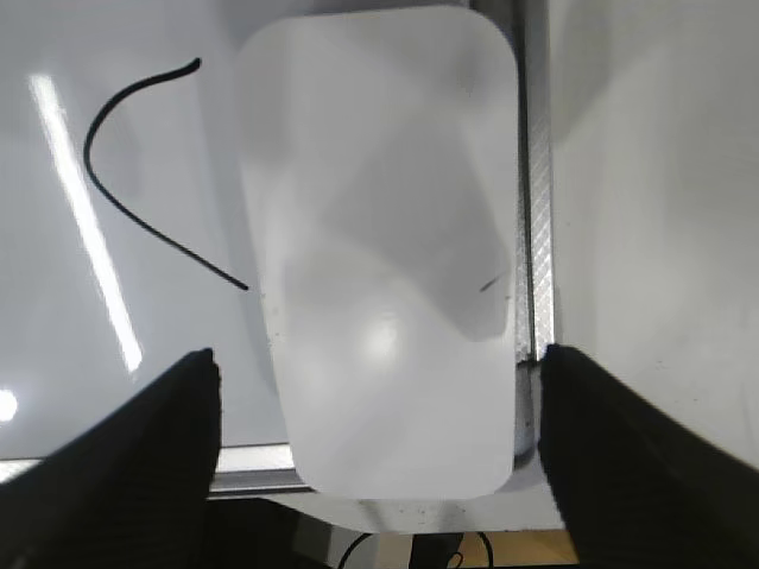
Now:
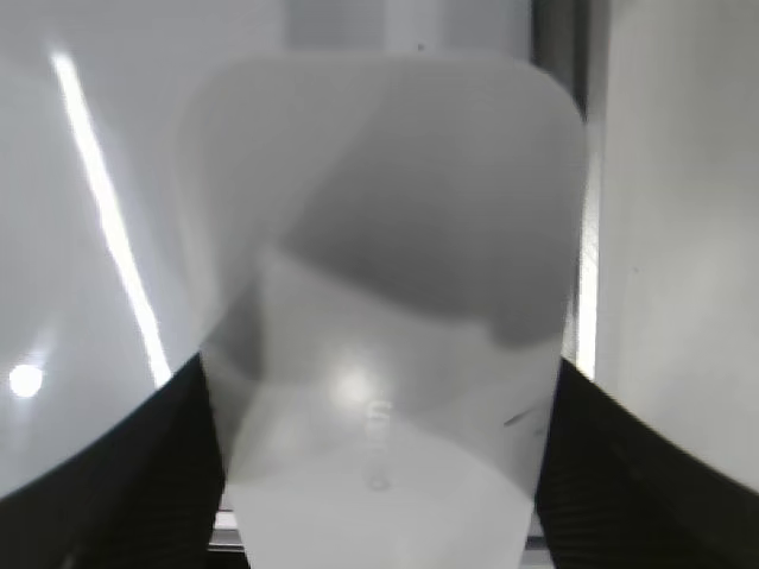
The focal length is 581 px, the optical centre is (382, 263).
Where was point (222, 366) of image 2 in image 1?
moved
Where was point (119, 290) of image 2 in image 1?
out of view
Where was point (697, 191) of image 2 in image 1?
out of view
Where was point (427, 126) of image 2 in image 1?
out of view
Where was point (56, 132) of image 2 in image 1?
out of view
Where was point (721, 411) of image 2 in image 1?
[714, 283]
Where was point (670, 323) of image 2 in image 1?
[648, 169]
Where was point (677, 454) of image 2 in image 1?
on the gripper
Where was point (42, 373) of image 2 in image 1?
out of view
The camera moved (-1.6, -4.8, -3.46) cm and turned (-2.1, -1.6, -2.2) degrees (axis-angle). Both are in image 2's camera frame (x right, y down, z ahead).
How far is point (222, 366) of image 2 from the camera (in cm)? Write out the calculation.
Same point in image 1: it moved, so can't triangulate
Depth by eye ≈ 10.0 cm
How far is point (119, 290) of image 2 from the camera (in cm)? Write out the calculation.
Same point in image 1: out of view, so can't triangulate
Depth by eye ≈ 20.1 cm
